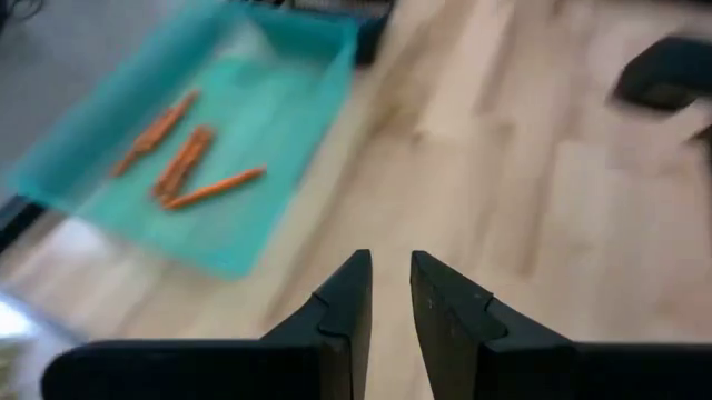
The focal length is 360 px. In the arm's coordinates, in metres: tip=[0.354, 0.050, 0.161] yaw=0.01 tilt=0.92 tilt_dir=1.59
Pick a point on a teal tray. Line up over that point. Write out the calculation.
Teal tray: pixel (265, 57)
Spot straight below the gripper: (379, 359)
Offset right in the picture ~ -0.120 m
Offset up in the picture ~ 0.314 m
Picture right, in the arm's axes = (cos(yaw), sin(yaw)) = (cos(0.01), sin(0.01)) = (1.000, 0.010)
Picture up, in the arm's axes = (-sin(yaw), cos(yaw)) = (-0.010, 1.000)
Move = offset right * picture right + offset up * picture up = -0.120 * (1.000, 0.010) + 0.314 * (-0.010, 1.000) = (-0.123, 0.313) m
Goal = tip + move = (0.354, 0.050) + (-0.123, 0.313) = (0.231, 0.363) m
Distance to move = sqrt((-0.123)**2 + 0.313**2) = 0.336 m
Lined up already (within 0.02 m)? 0.336 >= 0.02, so no
